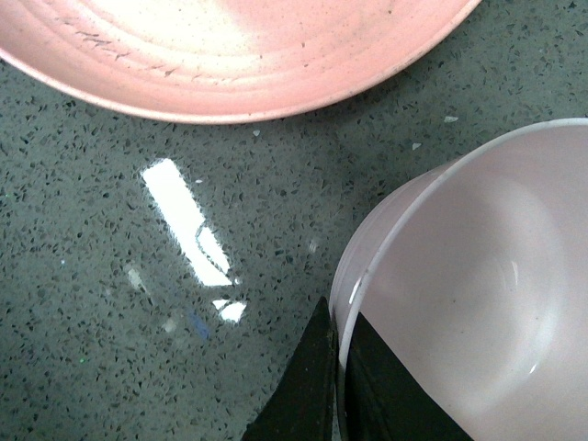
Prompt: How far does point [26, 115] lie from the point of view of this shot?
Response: 14.9 centimeters

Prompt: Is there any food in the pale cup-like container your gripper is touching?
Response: No, it looks empty.

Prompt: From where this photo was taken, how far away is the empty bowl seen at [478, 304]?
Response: 14.1 centimeters

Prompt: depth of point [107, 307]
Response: 15.1 centimeters

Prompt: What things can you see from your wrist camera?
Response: A pink dish, a pale pinkish cup or bowl, dark gripper fingers and a speckled countertop.

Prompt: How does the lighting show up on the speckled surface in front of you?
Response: A bright white light reflects off the glossy surface as a glaring streak.

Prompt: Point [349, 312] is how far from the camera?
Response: 8.0 centimeters

